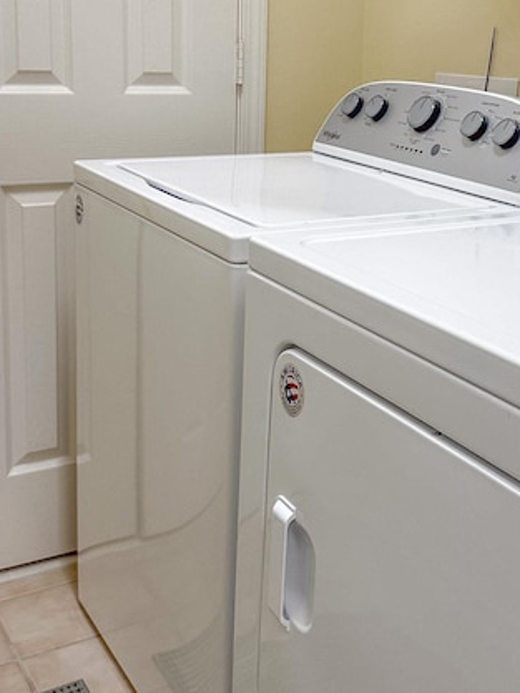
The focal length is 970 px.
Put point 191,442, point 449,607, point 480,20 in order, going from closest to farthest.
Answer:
point 449,607 < point 191,442 < point 480,20

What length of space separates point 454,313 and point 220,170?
90 centimetres

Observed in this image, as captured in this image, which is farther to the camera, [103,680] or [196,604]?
[103,680]

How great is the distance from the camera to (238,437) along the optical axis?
1278 millimetres

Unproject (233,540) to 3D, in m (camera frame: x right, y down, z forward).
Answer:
(-0.03, 0.25, 1.32)

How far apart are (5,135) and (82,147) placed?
0.48ft

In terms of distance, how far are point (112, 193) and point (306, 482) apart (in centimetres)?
71

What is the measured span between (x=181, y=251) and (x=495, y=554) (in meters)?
0.70

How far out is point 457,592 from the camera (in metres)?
0.83

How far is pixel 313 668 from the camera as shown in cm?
109

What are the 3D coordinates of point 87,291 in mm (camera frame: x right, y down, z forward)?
(-301, -99, 1749)

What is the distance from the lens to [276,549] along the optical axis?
1.14 metres

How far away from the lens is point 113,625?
1.85 meters

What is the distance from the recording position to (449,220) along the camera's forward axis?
126 centimetres

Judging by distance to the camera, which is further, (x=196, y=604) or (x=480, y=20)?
(x=480, y=20)

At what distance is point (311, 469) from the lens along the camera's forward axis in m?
1.04

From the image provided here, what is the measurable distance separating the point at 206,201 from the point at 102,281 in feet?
1.21

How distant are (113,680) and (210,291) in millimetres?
906

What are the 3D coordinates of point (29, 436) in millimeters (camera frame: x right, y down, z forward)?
(-464, 177, 2068)

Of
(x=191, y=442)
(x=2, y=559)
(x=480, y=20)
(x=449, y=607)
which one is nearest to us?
(x=449, y=607)

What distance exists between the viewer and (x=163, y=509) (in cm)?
154

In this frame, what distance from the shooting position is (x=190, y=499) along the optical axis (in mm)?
1432

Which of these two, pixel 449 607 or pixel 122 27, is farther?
pixel 122 27
